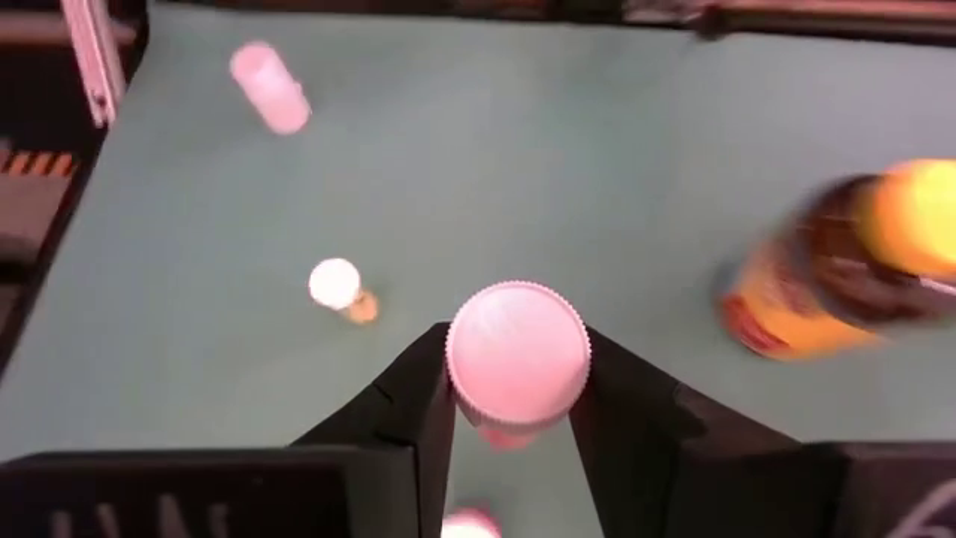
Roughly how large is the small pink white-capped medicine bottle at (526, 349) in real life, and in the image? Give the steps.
True size ≈ 2.7 cm
Endpoints: (457, 399), (578, 313)
Apparent size = √((578 - 457)² + (399 - 313)²) = 148 px
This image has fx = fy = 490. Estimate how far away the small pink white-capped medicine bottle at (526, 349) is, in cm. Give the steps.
Distance from the camera = focal length × true size / apparent size = 490 × 2.7 / 148 = 8.9 cm
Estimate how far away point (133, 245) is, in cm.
34.7
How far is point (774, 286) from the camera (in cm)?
23.7
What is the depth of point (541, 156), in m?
0.353
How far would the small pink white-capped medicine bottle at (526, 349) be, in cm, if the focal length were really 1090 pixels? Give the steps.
Distance from the camera = focal length × true size / apparent size = 1090 × 2.7 / 148 = 19.9 cm
